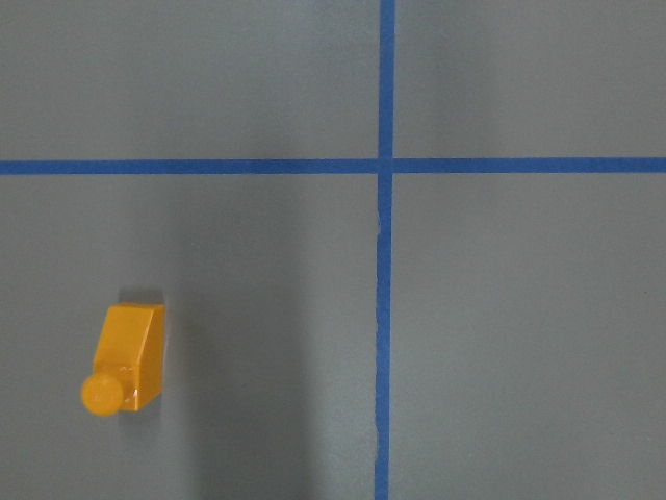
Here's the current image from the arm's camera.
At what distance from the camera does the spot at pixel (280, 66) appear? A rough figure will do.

The depth of the spot at pixel (280, 66) is 33 cm.

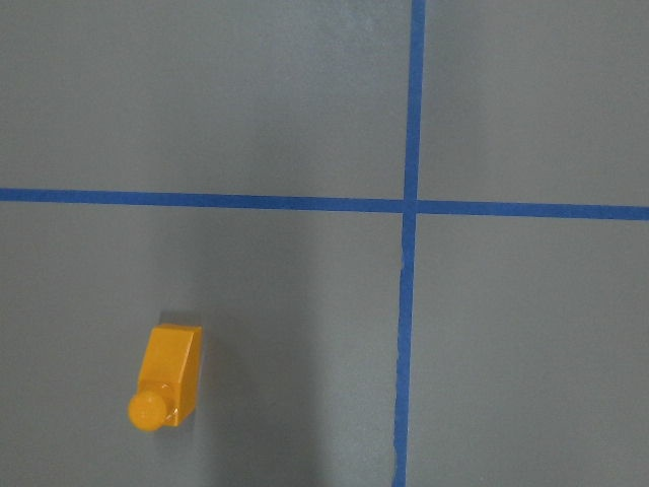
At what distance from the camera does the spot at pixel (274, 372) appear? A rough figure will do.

The depth of the spot at pixel (274, 372) is 35 cm.

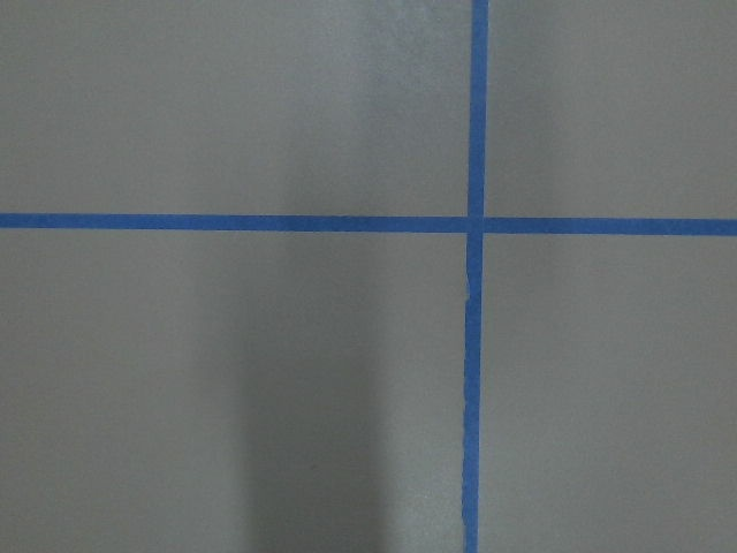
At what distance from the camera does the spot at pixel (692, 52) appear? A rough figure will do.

The depth of the spot at pixel (692, 52) is 32 cm.

